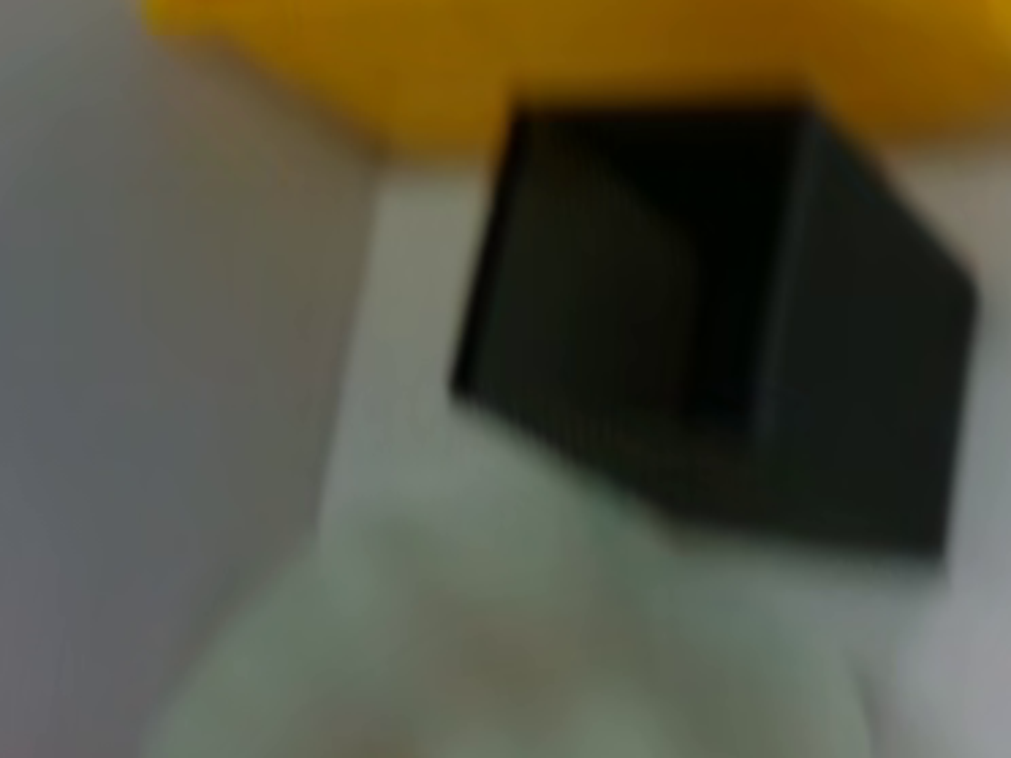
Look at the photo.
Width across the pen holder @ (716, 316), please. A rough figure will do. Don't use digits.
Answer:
One hundred twenty-four millimetres.
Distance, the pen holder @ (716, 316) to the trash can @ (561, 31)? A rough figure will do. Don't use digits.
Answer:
Ninety-four millimetres.
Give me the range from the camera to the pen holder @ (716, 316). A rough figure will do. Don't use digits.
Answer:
Four hundred forty-five millimetres.
